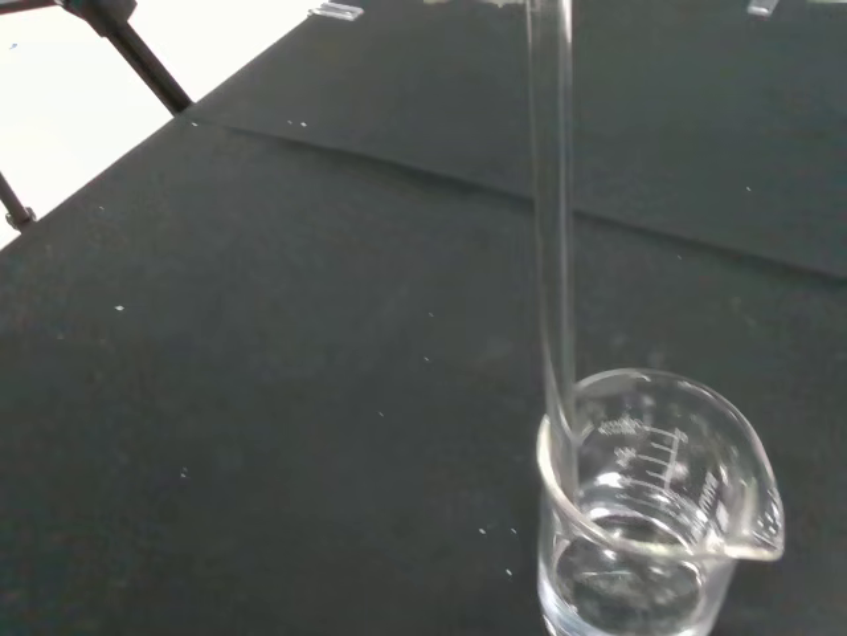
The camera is 311 millimeters above the tabletop.
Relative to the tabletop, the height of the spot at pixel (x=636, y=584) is 51 millimeters.
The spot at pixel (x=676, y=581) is 42 millimeters above the tabletop.
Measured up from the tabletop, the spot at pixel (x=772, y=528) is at 94 millimeters.
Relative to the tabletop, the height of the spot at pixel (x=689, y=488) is 54 millimeters.
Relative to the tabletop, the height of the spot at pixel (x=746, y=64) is 0 millimeters.
